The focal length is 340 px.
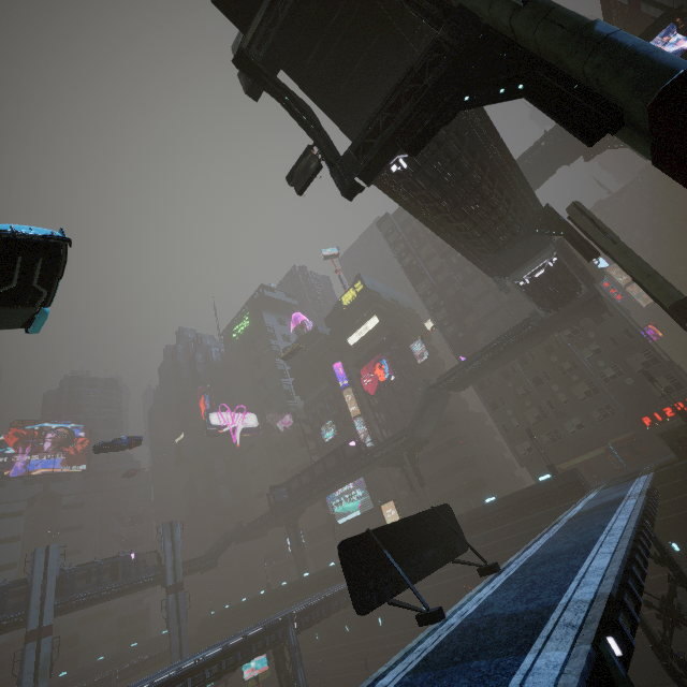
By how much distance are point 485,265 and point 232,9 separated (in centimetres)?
2239

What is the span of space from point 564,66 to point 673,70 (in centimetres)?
258

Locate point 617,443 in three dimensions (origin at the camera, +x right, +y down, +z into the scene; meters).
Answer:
(29.12, 10.66, 36.47)

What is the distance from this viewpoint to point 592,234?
20.1 metres

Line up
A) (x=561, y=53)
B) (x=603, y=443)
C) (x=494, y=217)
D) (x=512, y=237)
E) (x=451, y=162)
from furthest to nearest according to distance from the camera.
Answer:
(x=603, y=443), (x=512, y=237), (x=494, y=217), (x=451, y=162), (x=561, y=53)

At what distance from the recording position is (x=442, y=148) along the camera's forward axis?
51.0 feet

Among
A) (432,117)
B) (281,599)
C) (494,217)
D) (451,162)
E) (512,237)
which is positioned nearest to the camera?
(432,117)

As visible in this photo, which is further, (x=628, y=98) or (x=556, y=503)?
(x=556, y=503)

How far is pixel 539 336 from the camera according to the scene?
35688 mm

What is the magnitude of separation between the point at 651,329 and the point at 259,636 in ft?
286

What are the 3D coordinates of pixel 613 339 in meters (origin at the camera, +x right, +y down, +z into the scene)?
(29.99, -0.42, 38.16)

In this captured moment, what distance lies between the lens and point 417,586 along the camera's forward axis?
3697cm

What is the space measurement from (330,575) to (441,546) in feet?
130

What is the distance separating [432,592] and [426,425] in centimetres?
1717

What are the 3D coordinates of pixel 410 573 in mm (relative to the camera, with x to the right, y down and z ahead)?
(2402, 8243, 12297)

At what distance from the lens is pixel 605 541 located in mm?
11211

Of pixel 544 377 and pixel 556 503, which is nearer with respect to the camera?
pixel 556 503

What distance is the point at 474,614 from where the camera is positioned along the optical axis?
929 cm

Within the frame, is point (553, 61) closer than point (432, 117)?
Yes

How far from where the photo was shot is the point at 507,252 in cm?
2652

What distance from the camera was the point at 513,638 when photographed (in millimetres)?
6855

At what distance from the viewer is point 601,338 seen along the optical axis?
127 feet

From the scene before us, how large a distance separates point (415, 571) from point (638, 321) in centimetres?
8608
